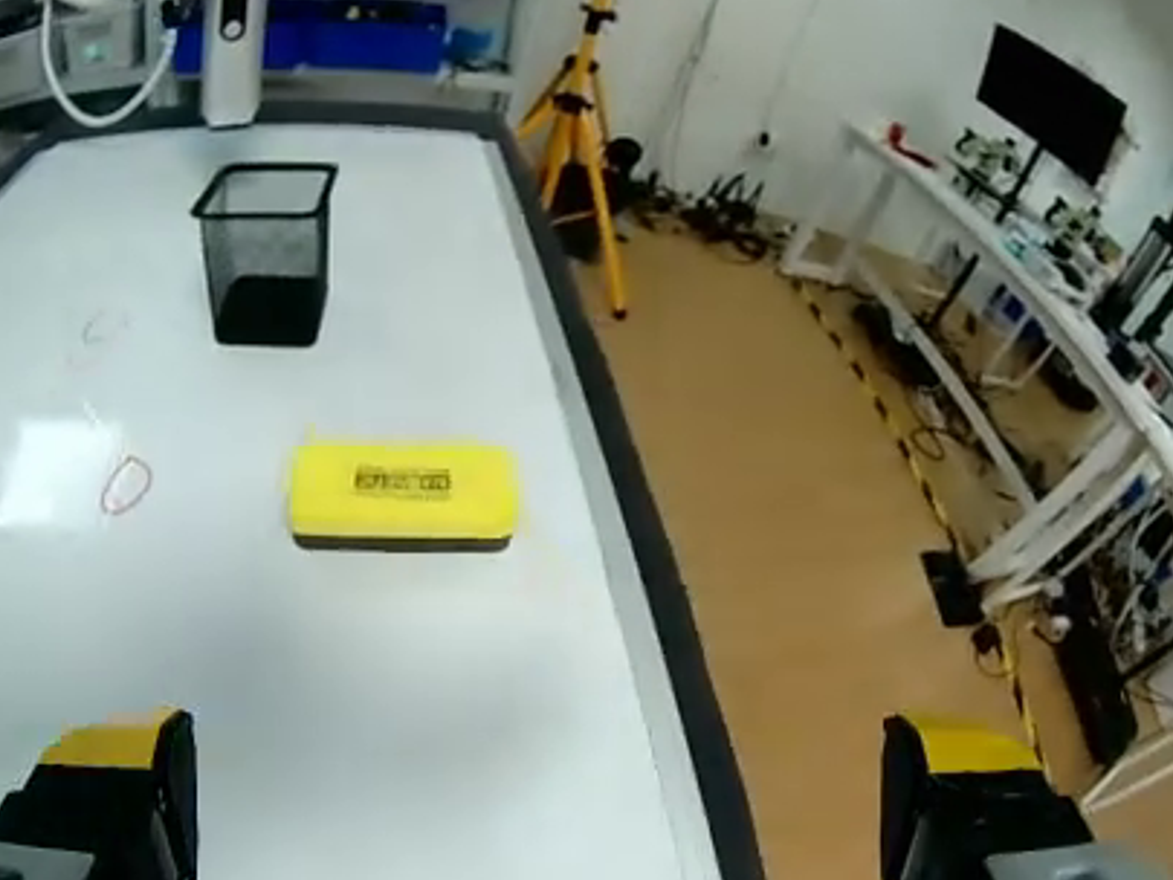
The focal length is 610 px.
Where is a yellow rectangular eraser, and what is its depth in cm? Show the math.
Position in the image: (380, 496)
Endpoints: (291, 496), (516, 496)
Span in the image = 516 - 291 = 225 px
Actual span ≈ 10.7 cm
Distance = focal length * actual span / span in the image = 610 * 10.7 / 225 = 29.0 cm
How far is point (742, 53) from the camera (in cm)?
208.9
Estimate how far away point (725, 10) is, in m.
1.93
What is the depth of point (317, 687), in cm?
23.7
